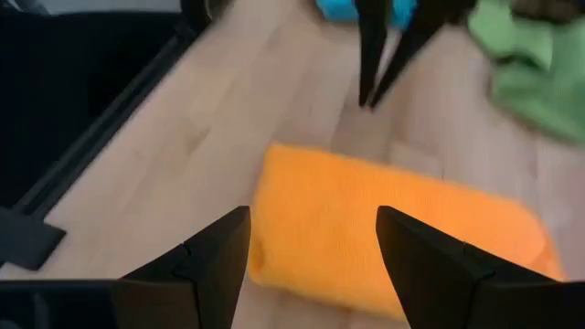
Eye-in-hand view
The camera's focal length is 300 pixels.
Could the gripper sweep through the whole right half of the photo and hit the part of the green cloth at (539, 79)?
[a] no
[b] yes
b

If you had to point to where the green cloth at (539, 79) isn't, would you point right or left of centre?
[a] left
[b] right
a

